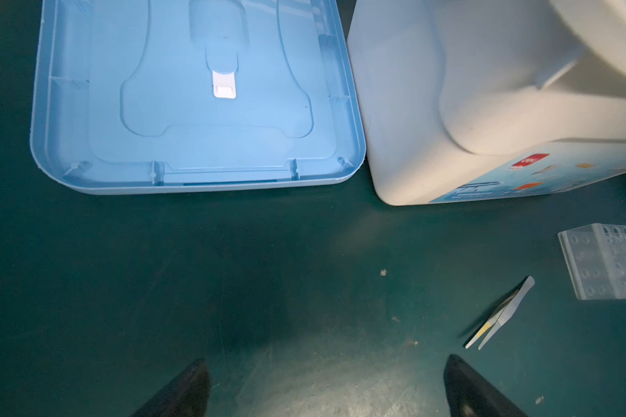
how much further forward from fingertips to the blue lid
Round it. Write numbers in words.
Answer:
sixteen centimetres
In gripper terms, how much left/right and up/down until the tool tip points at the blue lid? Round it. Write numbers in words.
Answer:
eleven centimetres to the left; nine centimetres up
